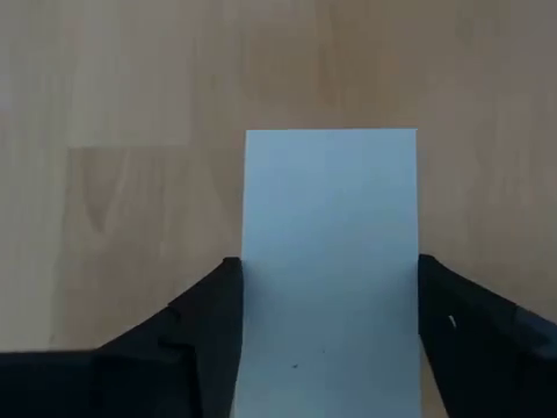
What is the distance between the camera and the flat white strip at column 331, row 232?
Somewhere near 0.118 m.
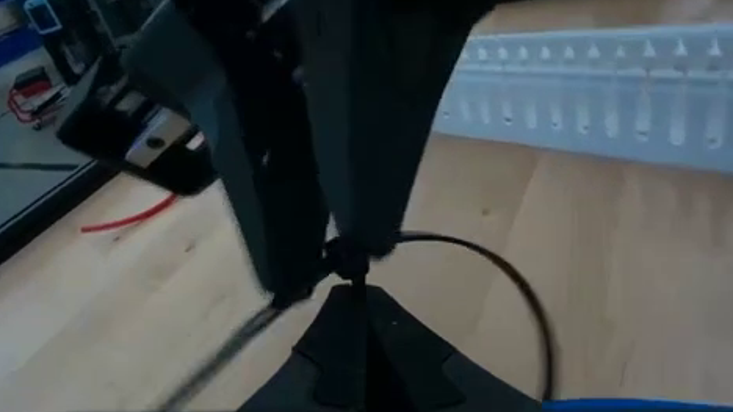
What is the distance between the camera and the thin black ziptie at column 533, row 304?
Somewhere near 0.208 m.
